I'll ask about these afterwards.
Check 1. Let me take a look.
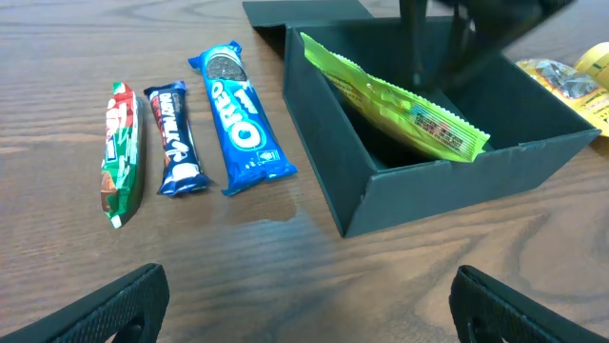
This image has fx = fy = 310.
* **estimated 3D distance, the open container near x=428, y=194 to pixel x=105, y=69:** 35.7 centimetres
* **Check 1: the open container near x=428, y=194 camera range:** 22.3 centimetres
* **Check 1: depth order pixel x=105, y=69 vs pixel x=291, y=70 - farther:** Pixel x=105, y=69
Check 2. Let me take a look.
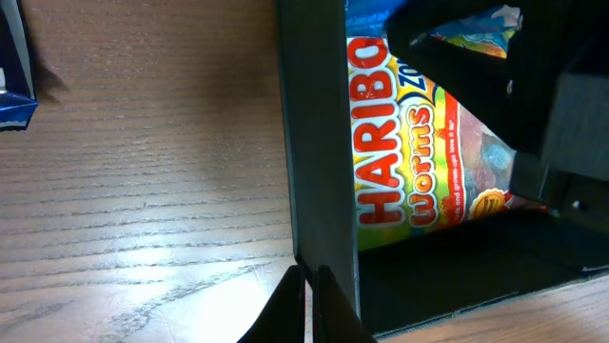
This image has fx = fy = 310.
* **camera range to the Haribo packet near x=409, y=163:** 16.6 centimetres
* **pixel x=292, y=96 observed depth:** 15.1 centimetres
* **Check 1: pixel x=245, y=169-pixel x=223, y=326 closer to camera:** Pixel x=223, y=326
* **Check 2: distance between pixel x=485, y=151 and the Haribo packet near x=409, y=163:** 4.9 centimetres
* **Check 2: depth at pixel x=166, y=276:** 16.7 centimetres
